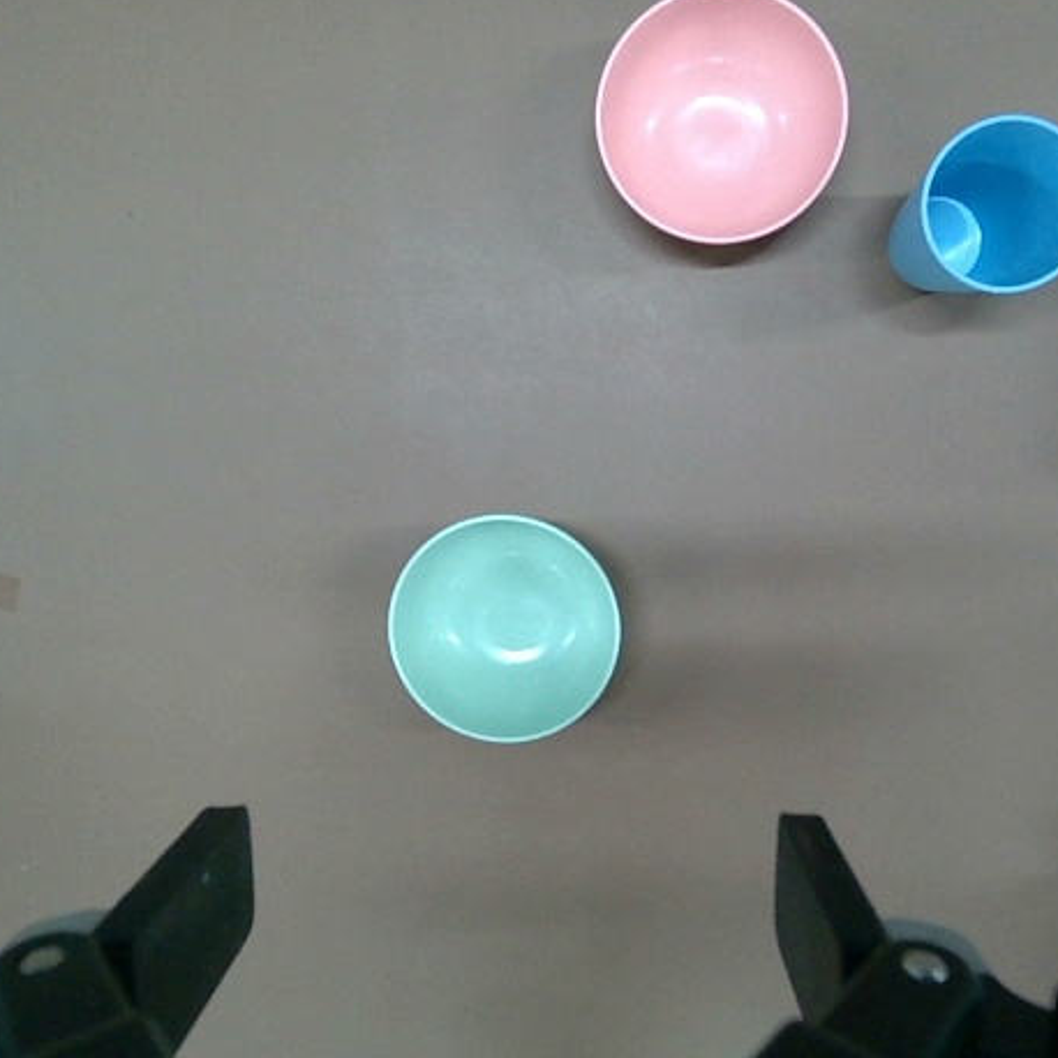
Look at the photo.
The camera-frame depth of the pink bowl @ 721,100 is 517 mm.
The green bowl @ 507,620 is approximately 139 mm in width.
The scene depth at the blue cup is 505 mm.
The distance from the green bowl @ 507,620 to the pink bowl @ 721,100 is 338 mm.
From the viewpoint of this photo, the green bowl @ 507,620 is 569 mm away.
